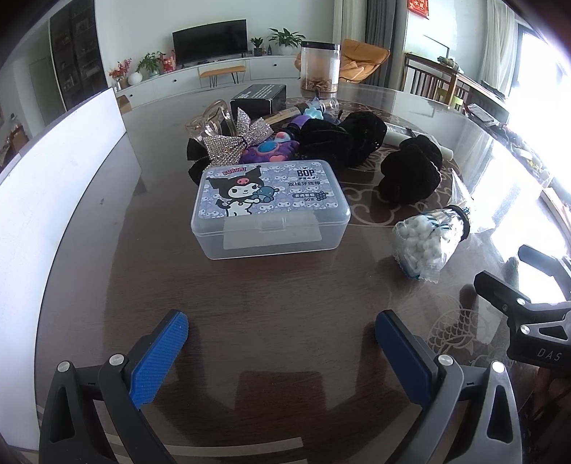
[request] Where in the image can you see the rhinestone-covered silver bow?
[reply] (238,141)
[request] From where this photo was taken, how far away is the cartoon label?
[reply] 10.9 centimeters
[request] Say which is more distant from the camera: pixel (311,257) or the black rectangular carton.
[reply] the black rectangular carton
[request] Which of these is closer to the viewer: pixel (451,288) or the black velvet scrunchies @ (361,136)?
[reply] pixel (451,288)
